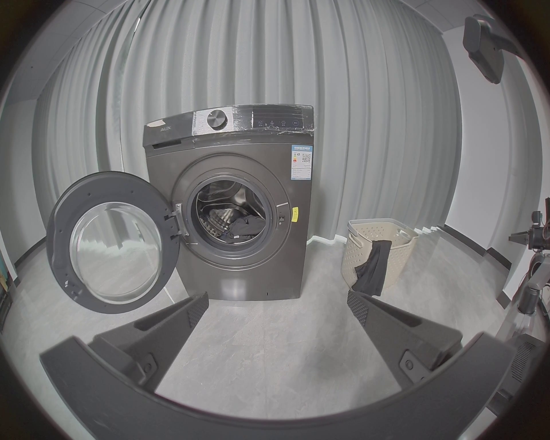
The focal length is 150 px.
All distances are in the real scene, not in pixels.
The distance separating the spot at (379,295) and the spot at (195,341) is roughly 34.7 inches.
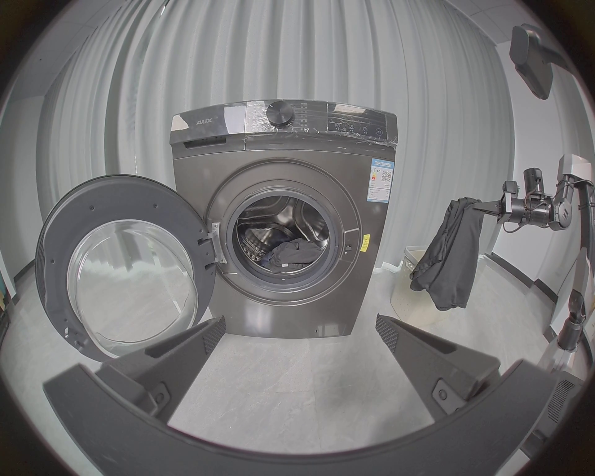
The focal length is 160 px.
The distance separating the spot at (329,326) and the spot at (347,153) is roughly 24.0 inches.
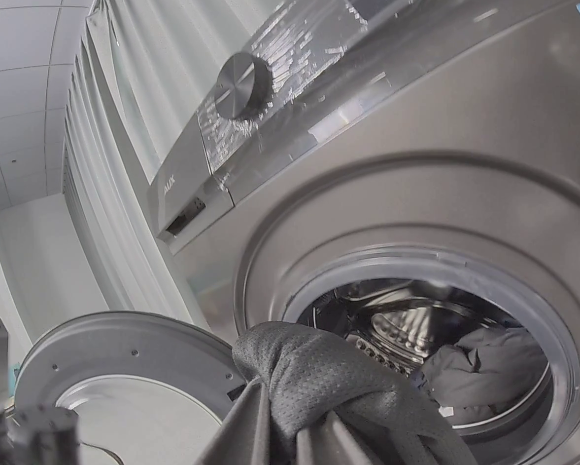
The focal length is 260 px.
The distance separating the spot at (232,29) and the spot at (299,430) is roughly 43.0 inches.
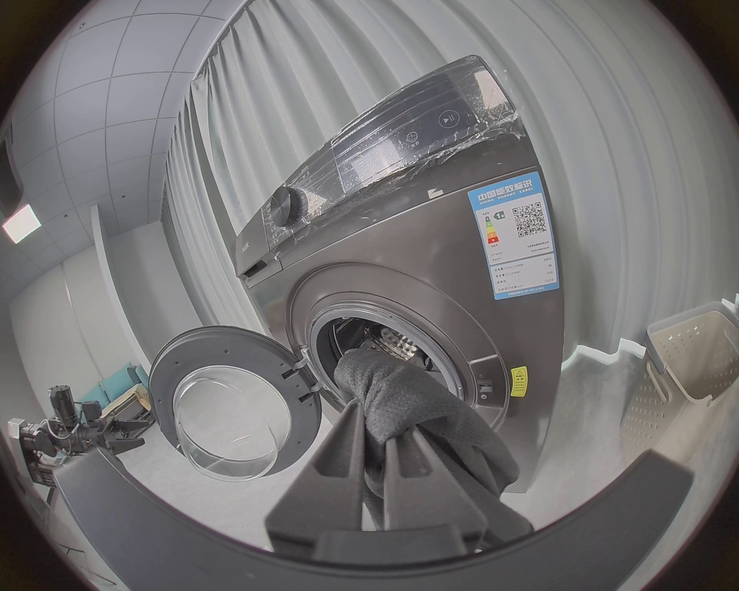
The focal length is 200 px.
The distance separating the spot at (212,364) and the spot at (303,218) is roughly 14.8 inches.
